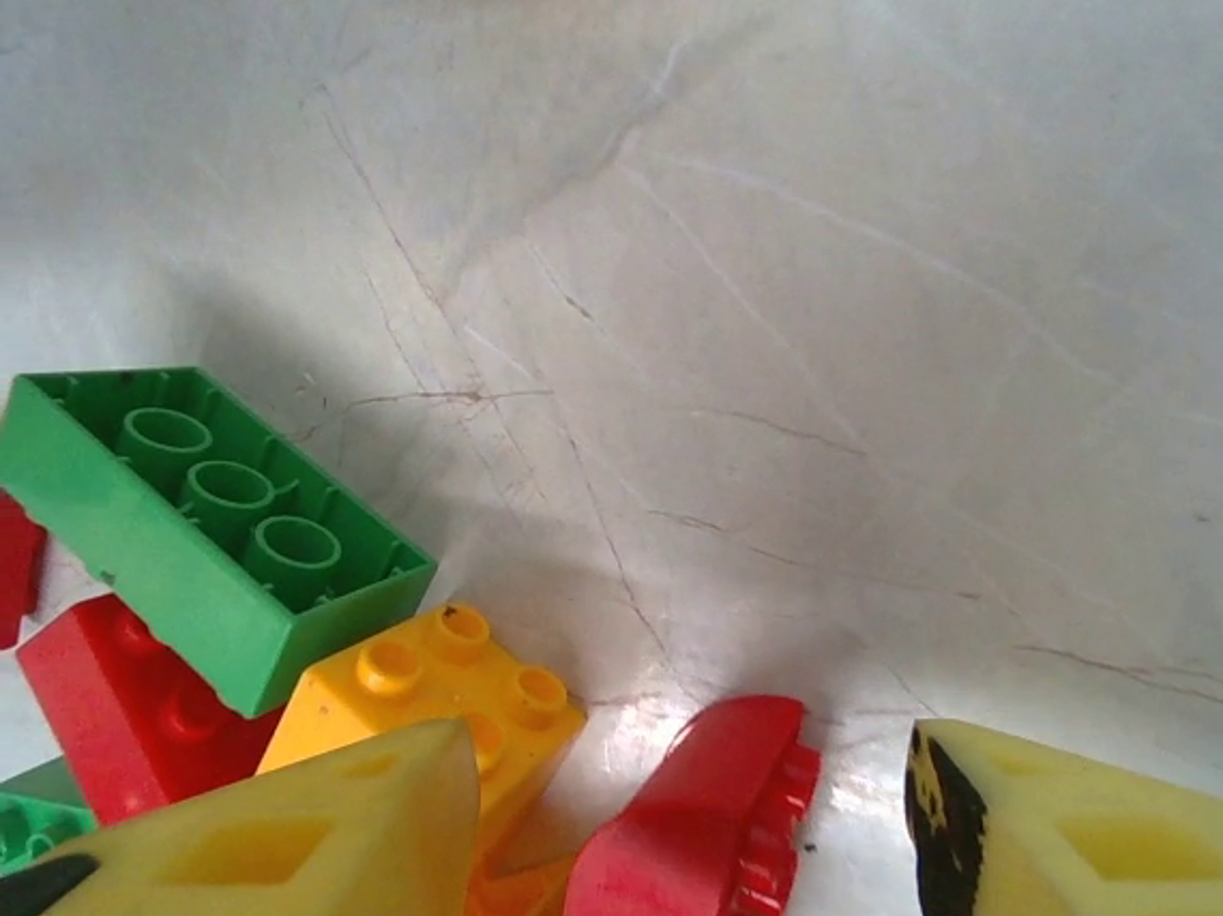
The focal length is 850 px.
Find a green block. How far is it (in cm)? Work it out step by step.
Location: (204, 520)
Opposite edges: (118, 594), (276, 431)
Span in pixels = sqrt((276 - 118)^2 + (594 - 431)^2) = 227 px
Real span: about 3.7 cm
Depth = focal length * real span / span in pixels = 850 * 3.7 / 227 = 13.9 cm
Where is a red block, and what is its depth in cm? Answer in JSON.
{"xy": [119, 715], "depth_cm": 13.0}
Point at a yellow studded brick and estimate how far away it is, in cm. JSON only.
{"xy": [443, 693], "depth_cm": 12.2}
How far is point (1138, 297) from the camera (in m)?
0.099
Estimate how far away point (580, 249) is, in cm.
12.6
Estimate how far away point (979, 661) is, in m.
0.111
